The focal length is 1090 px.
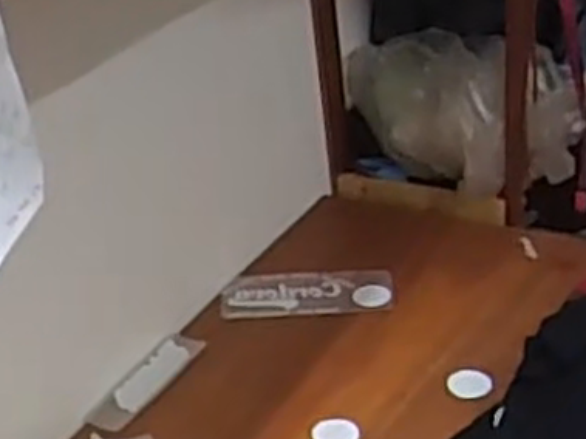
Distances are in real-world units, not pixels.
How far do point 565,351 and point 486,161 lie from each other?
0.510m

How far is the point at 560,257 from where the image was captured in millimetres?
1594

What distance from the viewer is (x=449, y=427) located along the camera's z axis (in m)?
1.285

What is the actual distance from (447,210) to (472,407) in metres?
0.513

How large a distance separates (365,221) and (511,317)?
1.244 feet

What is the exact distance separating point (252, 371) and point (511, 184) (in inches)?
21.83

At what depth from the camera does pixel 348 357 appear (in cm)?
145.2

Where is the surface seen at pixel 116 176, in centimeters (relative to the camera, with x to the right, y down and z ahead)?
(-21.8, -5.1, 139.8)

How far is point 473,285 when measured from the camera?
1.568 meters

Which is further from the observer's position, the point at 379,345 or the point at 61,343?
the point at 379,345

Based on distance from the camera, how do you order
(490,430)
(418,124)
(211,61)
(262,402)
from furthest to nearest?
(418,124)
(211,61)
(262,402)
(490,430)

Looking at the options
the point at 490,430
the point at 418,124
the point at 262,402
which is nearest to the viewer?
the point at 490,430

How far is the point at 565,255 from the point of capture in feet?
5.235

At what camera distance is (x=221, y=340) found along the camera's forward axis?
1.506m

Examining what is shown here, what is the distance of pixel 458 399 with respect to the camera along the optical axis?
1332 mm

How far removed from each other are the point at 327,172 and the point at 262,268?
25.0cm

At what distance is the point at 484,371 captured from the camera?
137.2 cm

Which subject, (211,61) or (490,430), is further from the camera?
(211,61)

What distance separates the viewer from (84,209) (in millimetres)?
1336

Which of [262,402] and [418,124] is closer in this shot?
[262,402]

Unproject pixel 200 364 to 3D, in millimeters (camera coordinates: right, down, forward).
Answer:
(-124, 194, 1465)

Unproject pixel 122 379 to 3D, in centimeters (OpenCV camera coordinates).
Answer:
(-22.2, 21.0, 143.8)

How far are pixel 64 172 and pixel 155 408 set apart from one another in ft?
1.041
